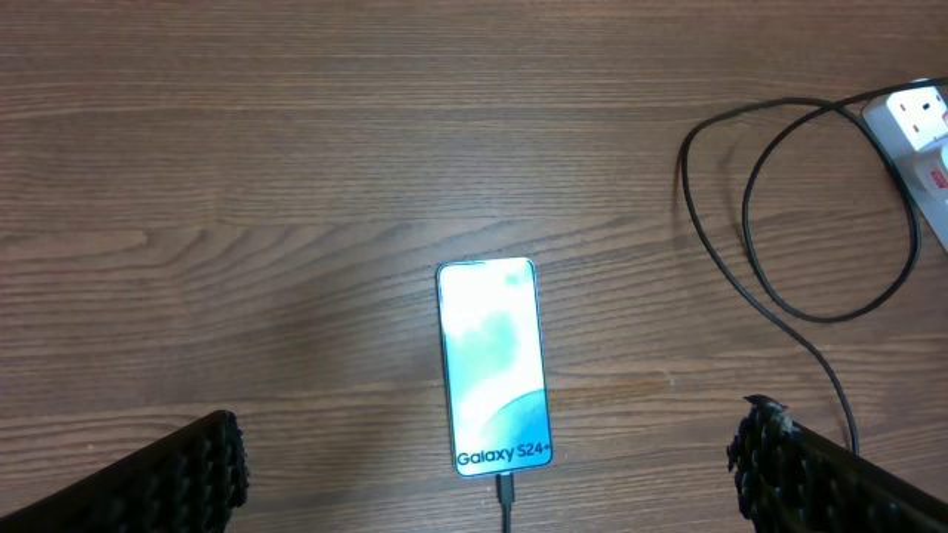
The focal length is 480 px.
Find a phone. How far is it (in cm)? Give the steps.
Pixel: (492, 339)
Edges: (484, 261), (505, 472)
Apparent size = sqrt((505 - 484)**2 + (472 - 261)**2) = 212 px
Real size ~ 15.8 cm
Depth = focal length * real size / apparent size = 480 * 15.8 / 212 = 35.8 cm
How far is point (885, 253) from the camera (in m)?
0.444
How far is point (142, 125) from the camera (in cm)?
34.5
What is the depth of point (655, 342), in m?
0.396
